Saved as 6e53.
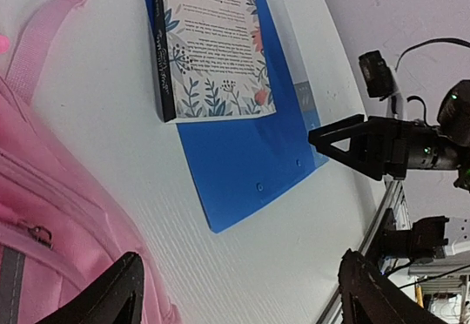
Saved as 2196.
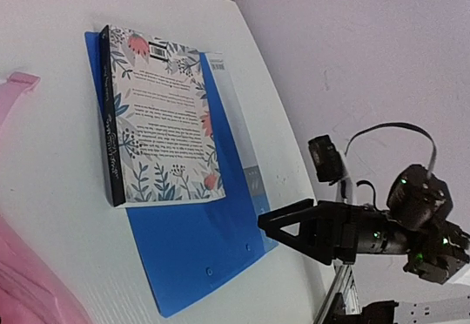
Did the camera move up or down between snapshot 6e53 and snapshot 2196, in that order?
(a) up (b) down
(a) up
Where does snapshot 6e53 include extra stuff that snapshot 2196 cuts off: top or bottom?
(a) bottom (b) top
(a) bottom
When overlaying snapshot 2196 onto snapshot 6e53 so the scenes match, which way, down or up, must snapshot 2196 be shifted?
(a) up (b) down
(a) up
